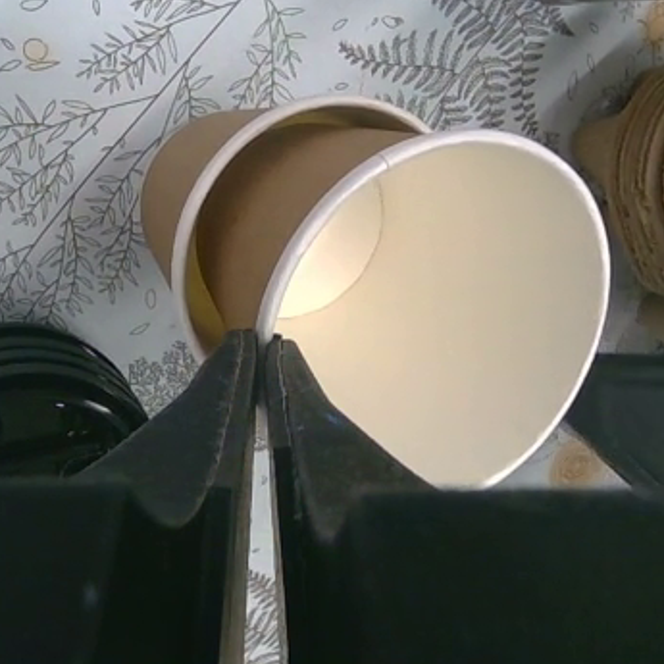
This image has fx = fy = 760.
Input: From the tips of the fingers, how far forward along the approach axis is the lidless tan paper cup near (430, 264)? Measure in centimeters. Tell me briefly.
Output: 5 cm in the pointing direction.
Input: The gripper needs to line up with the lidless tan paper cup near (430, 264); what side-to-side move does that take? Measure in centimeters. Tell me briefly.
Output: About 4 cm to the right.
